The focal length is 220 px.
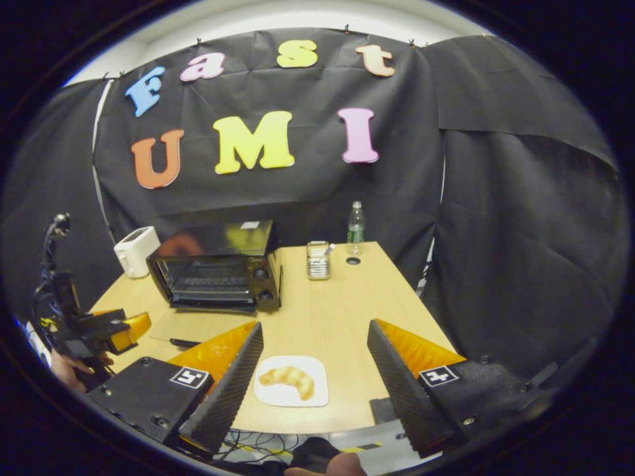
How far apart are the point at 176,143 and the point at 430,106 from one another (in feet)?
4.155

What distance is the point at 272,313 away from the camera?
524 millimetres

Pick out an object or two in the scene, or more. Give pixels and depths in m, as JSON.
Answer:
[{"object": "white plate", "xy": [318, 396], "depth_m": 0.285}, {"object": "croissant", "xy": [288, 381], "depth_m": 0.319}]

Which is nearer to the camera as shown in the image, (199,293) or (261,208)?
(199,293)

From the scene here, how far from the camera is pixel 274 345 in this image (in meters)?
0.421

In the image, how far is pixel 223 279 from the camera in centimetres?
56.6

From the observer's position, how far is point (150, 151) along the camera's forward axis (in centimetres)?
68.1

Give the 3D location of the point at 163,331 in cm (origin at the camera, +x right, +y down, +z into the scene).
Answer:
(-42.7, 29.1, 41.0)

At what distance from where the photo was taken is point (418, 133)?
837 millimetres

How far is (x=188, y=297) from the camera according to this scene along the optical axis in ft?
1.662

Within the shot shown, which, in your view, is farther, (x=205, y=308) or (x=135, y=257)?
(x=135, y=257)

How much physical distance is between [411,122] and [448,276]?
890mm

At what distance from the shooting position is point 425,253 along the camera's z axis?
109.3cm

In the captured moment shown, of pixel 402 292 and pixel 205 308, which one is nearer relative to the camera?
pixel 205 308

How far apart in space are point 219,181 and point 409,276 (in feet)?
3.796

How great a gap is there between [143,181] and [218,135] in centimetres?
45.3

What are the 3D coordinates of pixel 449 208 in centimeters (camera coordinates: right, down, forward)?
(65.3, -16.9, 89.0)

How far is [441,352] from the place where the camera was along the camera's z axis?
8.5 cm
